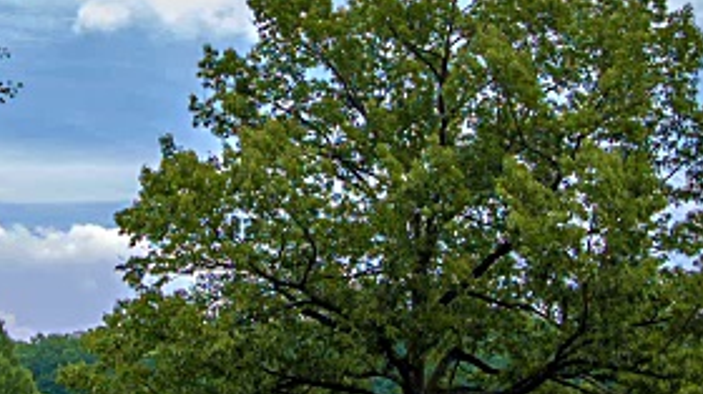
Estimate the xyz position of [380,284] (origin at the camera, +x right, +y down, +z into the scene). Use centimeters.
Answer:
(81, 250, 3096)

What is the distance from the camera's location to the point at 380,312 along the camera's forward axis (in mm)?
30022

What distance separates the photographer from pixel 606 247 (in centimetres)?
2772

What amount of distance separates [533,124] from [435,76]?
5.70 m

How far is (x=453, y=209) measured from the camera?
30181 mm

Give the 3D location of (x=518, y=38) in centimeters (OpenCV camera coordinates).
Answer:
(527, -502, 3417)

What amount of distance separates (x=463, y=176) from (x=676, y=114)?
7412 mm

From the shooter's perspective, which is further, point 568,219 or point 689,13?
point 689,13

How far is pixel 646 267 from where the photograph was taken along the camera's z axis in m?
26.8

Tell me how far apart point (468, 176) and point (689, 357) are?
7673mm

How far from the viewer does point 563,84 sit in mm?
32481

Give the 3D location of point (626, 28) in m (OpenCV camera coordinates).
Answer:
(8.21, -5.05, 32.49)

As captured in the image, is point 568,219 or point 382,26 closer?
point 568,219

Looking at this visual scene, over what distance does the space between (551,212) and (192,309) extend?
393 inches

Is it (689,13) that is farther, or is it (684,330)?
(689,13)

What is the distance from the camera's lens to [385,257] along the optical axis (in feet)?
100

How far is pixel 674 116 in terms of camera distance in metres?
32.8

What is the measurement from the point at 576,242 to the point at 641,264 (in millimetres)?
1649

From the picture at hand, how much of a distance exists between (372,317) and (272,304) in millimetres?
3066

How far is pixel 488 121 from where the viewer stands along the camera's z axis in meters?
32.2

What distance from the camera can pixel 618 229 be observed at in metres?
27.0
